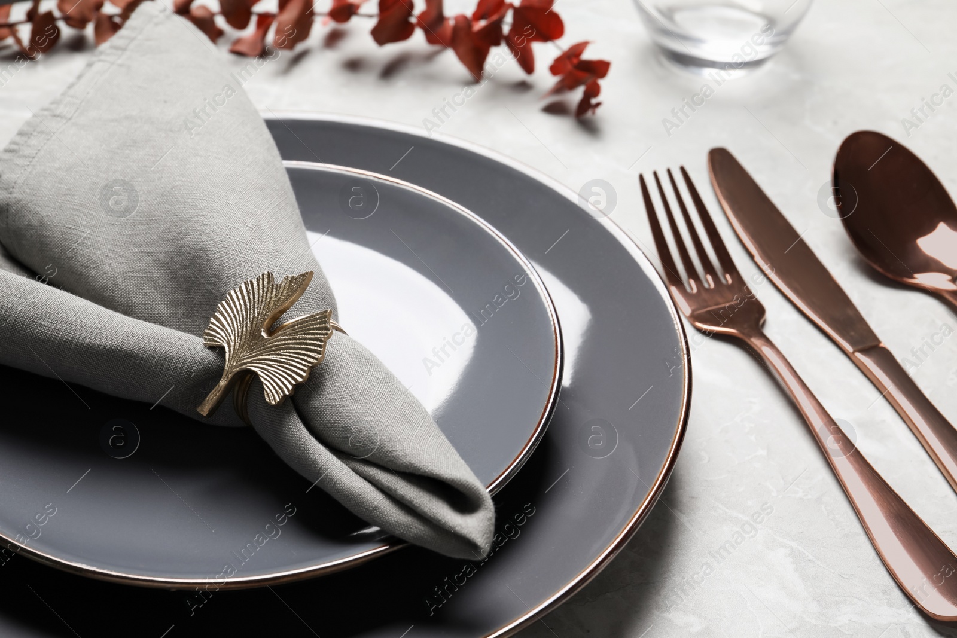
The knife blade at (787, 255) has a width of 0.02 m.
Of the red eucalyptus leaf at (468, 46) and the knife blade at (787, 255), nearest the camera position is the knife blade.
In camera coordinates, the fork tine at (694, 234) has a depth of 0.40 m.
